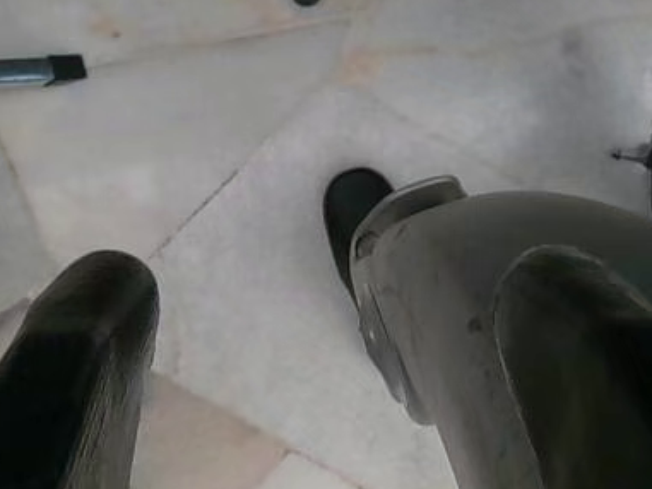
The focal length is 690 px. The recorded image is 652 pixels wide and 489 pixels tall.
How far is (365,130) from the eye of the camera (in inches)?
23.11

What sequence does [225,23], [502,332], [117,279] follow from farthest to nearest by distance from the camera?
[225,23] → [502,332] → [117,279]

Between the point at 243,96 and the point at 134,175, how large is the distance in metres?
0.118

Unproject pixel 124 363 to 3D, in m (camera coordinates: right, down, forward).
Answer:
(-0.024, 0.014, 0.079)

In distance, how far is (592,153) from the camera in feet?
1.942

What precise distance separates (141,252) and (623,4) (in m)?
0.457

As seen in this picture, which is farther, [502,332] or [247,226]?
[247,226]

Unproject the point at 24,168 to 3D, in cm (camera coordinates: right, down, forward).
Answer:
(-26.6, -6.7, 58.4)

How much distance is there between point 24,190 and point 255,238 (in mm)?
210

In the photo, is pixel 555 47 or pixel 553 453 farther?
pixel 555 47

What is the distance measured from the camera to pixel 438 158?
1.939 feet

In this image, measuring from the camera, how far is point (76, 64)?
1.873 feet

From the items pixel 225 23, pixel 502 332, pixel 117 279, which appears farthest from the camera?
pixel 225 23

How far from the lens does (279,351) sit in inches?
23.91

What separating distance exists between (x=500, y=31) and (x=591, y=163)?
0.442 feet

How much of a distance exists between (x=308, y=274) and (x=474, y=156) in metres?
0.174

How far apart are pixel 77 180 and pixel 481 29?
1.208 ft

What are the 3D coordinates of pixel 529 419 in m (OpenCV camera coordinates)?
(0.029, 0.025, 0.098)

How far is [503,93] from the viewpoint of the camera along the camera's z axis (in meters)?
0.586

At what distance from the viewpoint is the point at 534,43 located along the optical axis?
1.908ft

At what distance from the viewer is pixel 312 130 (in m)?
0.586

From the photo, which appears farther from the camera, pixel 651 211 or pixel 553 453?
pixel 651 211

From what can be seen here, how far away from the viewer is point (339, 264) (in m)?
0.589
